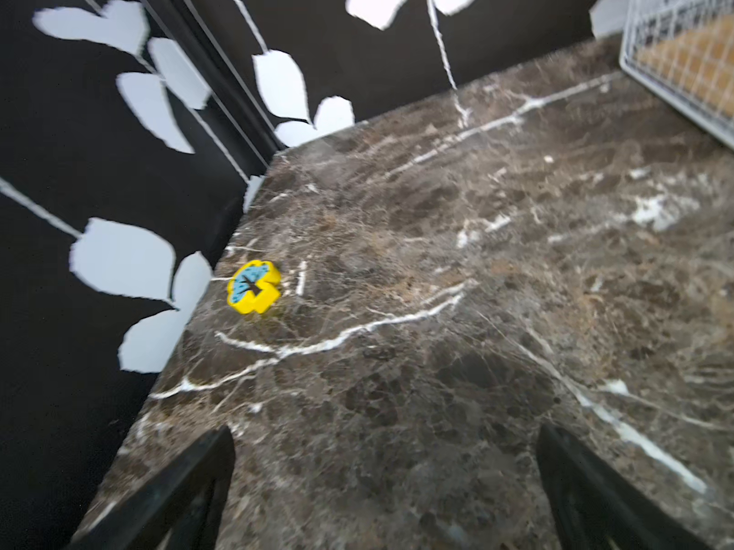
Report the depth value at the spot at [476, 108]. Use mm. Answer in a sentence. The spot at [476, 108] lies at roughly 327 mm from the camera.
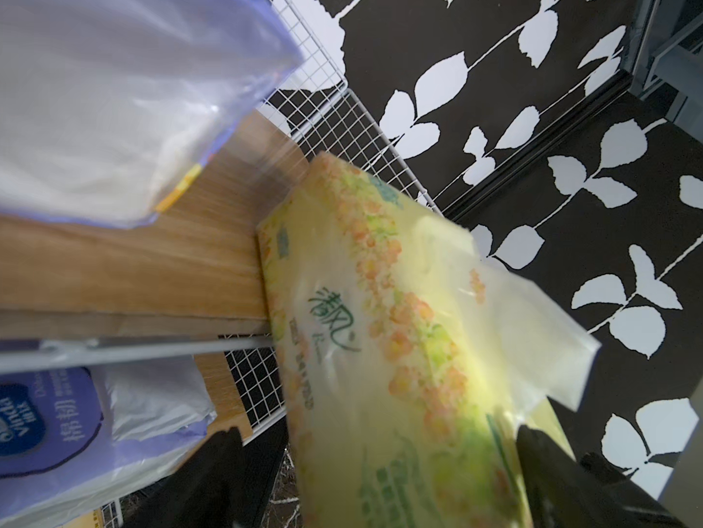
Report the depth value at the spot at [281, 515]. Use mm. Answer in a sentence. The spot at [281, 515] lies at roughly 568 mm from the camera.
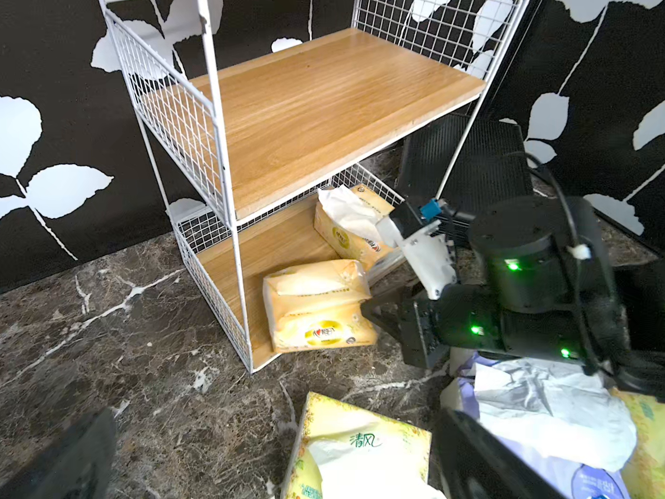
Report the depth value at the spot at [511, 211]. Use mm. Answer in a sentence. The spot at [511, 211] lies at roughly 254 mm from the camera.
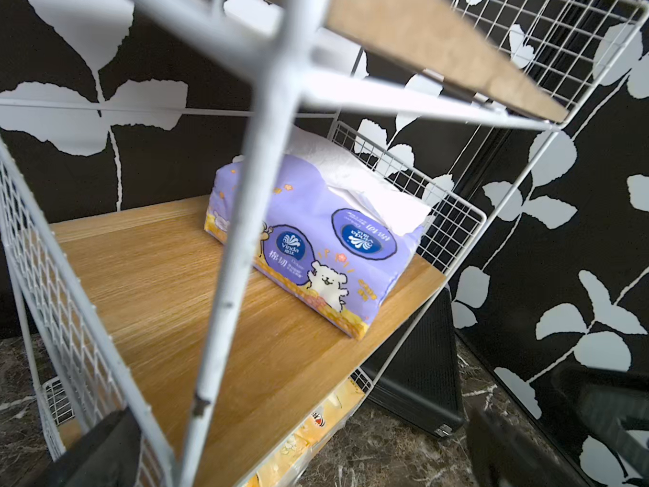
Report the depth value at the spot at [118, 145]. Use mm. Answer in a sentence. The spot at [118, 145] lies at roughly 336 mm from the camera.
